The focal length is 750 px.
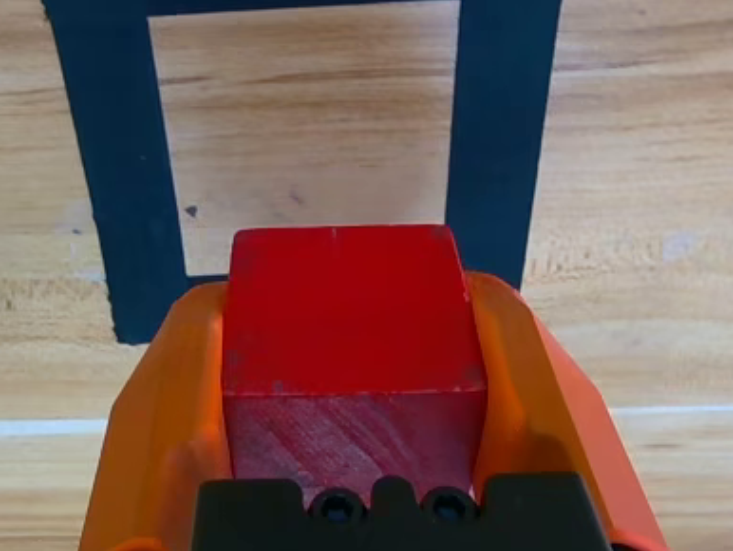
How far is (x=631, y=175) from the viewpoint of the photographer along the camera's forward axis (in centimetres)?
17.3

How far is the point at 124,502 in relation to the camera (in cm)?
9.0

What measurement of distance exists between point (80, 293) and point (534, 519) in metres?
0.140

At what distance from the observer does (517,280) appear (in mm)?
187

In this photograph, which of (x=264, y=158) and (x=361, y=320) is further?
(x=264, y=158)

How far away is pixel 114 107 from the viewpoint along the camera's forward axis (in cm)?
15.6

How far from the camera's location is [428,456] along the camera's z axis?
0.385 ft

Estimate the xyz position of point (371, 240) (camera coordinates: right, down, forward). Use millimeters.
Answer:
(1, -6, 133)

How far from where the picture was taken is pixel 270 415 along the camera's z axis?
4.42 inches

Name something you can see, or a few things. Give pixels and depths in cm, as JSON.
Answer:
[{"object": "red cube", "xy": [350, 344], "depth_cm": 11.6}]

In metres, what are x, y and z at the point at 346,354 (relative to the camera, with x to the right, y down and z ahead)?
(-0.003, 0.012, 0.115)

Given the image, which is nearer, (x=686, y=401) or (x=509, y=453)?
(x=509, y=453)

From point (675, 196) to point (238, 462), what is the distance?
0.387ft

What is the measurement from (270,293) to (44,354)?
0.098 m

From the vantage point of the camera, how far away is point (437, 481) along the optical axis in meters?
0.121

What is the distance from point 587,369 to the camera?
8.04 inches

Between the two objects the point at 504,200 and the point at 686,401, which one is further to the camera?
the point at 686,401

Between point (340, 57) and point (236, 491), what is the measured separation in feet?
0.340
